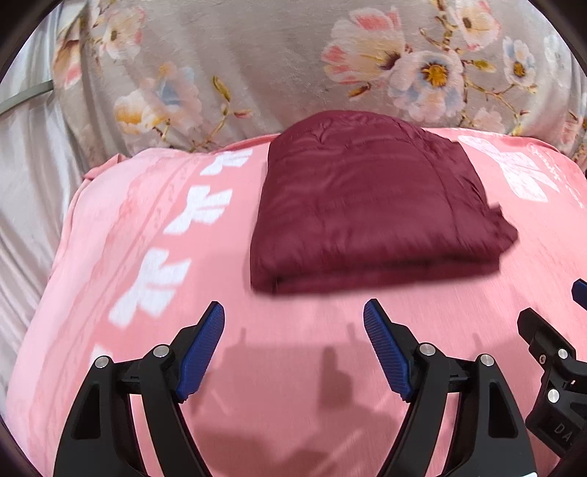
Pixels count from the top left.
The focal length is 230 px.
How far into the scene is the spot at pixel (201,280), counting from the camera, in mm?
About 219 mm from the camera.
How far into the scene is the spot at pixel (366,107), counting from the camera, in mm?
About 418 mm from the camera.
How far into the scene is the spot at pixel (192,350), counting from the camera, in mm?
About 75 mm from the camera.
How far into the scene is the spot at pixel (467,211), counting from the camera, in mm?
About 145 mm from the camera.
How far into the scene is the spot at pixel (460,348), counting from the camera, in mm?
About 120 mm from the camera.
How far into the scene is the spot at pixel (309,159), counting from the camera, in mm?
About 231 mm from the camera.
